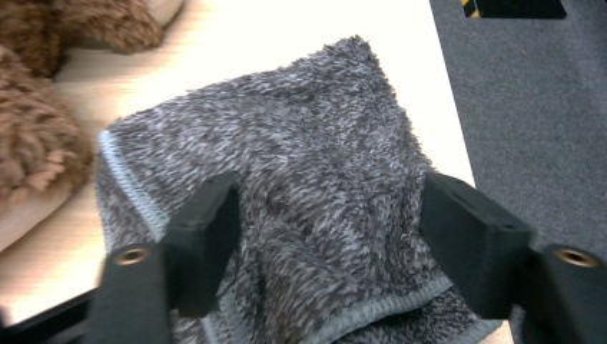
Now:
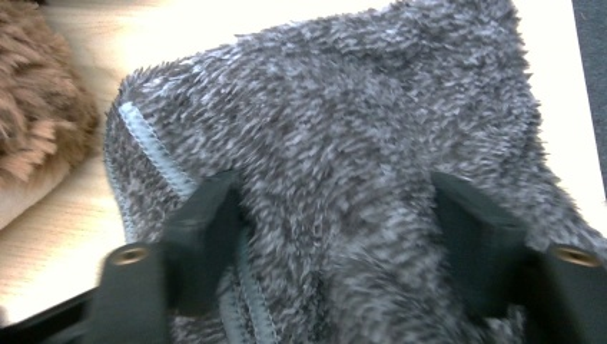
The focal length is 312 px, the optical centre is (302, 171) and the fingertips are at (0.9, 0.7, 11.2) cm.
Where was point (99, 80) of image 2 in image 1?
[94, 129]
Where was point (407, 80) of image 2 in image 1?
[314, 107]
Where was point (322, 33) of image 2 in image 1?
[245, 82]
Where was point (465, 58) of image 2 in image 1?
[350, 87]
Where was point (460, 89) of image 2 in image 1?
[352, 108]
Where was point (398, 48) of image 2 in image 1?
[300, 85]
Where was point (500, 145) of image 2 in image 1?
[389, 135]
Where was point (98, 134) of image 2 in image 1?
[92, 167]
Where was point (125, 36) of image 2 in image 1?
[112, 97]
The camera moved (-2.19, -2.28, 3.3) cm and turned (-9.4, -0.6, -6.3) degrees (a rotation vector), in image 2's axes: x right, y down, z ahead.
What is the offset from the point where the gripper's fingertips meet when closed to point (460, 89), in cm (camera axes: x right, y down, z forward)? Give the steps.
Match in image 1: (352, 108)
Lens distortion: small
Without the rotation = (352, 108) rotated by (9.4, 0.6, 6.3) degrees = (368, 59)
Shift in x = 368 − 460 = -92 px
Pixels from centre = 368 − 302 = 66 px
Depth = (focal length × move right − pixels from centre × move ahead) / shift = (312 × (-2.19) − 66 × 3.3) / (-92) = (-683.28 − 217.8) / (-92) = -901.08 / (-92) = 9.8 cm
Right of the camera = (x − centre x) × depth / focal length = (460 − 302) × 9.8 / 312 = 5.0 cm
Down from the camera = (y − centre y) × depth / focal length = (89 − 171) × 9.8 / 312 = -2.6 cm
Offset = (right, down, depth) − fingertips = (5.0, -2.6, 9.8) − (0.9, 0.7, 11.2) = (4.1, -3.3, -1.4) cm
Between the fingers? no
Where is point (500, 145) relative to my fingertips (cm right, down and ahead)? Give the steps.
Match in image 1: (389, 135)
Lens distortion: small
Without the rotation = (389, 135) rotated by (9.4, 0.6, 6.3) degrees = (402, 92)
Shift in x = 402 − 500 = -98 px
Pixels from centre = 402 − 302 = 100 px
Depth = (focal length × move right − pixels from centre × move ahead) / shift = (312 × (-2.19) − 100 × 3.3) / (-98) = (-683.28 − 330) / (-98) = -1013.28 / (-98) = 10.3 cm
Right of the camera = (x − centre x) × depth / focal length = (500 − 302) × 10.3 / 312 = 6.5 cm
Down from the camera = (y − centre y) × depth / focal length = (145 − 171) × 10.3 / 312 = -0.9 cm
Offset = (right, down, depth) − fingertips = (6.5, -0.9, 10.3) − (0.9, 0.7, 11.2) = (5.6, -1.6, -0.9) cm
Between the fingers? no
